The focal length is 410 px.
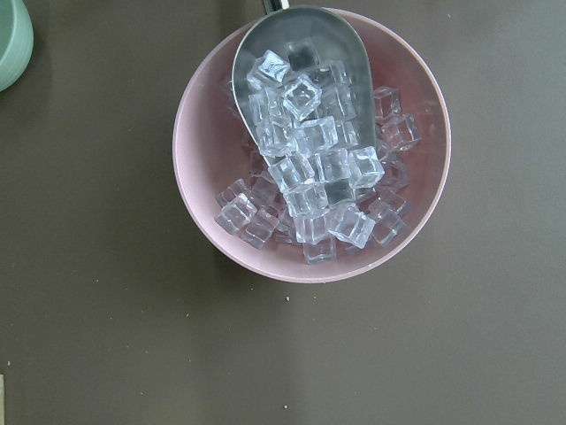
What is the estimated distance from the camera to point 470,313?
364mm

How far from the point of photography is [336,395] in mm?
373

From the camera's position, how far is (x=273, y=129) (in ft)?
0.974

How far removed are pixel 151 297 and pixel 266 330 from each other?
11.6cm

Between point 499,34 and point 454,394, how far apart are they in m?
0.328

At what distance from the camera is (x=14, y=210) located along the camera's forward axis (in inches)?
16.35

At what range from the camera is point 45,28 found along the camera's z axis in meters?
0.422

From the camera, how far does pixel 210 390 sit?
385 mm

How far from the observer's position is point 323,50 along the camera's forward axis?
0.966ft

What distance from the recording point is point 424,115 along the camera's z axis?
1.008 feet

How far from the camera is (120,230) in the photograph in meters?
0.402

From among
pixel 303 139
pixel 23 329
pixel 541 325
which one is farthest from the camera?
pixel 23 329

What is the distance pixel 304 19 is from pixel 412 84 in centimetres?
9.3

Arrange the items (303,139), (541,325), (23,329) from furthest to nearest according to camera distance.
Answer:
(23,329) > (541,325) > (303,139)

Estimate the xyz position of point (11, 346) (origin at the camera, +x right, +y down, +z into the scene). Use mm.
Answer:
(-274, 136, 408)

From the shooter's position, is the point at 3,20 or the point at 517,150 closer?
the point at 517,150

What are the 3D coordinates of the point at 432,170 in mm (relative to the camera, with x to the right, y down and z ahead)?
(108, -30, 297)

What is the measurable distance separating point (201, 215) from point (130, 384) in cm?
20.6

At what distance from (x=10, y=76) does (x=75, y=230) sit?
157 mm

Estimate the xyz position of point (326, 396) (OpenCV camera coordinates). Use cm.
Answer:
(3.9, 16.9, 37.4)

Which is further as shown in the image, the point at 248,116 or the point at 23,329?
the point at 23,329

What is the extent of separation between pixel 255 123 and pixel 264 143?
1.7 centimetres

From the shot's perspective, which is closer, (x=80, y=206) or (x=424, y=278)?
(x=424, y=278)
